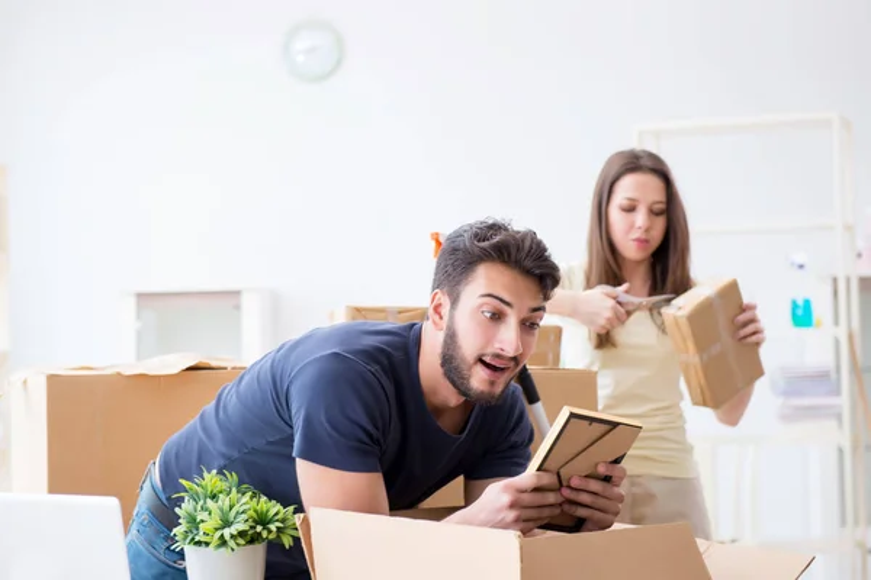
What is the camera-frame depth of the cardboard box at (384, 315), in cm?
231.8
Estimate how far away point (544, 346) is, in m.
2.398
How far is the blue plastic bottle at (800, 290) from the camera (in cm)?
352.5
